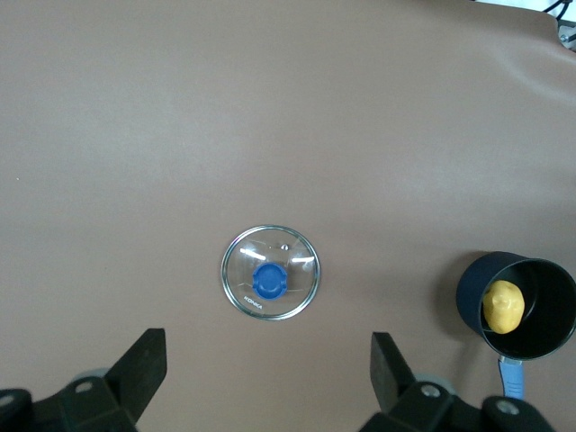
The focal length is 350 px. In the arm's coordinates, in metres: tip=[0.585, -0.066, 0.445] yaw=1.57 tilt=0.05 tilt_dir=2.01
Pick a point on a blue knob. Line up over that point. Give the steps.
Blue knob: pixel (268, 278)
Where the gripper would land: (274, 238)
Gap right in the image ≈ -0.011 m
Gap up in the image ≈ -0.059 m
Image right, in the arm's axes = (cos(yaw), sin(yaw)) = (cos(1.57), sin(1.57)) = (0.001, 1.000)
Image up, in the arm's axes = (-sin(yaw), cos(yaw)) = (-1.000, 0.001)
Move = gap right · image right + gap up · image up = -0.011 · (0.001, 1.000) + (-0.059) · (-1.000, 0.001) = (0.059, -0.011) m
New position = tip + move = (0.585, -0.066) + (0.059, -0.011) = (0.644, -0.077) m
Distance to move = √(0.059² + (-0.011)²) = 0.060 m
Lined up before moving (within 0.02 m)? 0.060 ≥ 0.02, so no
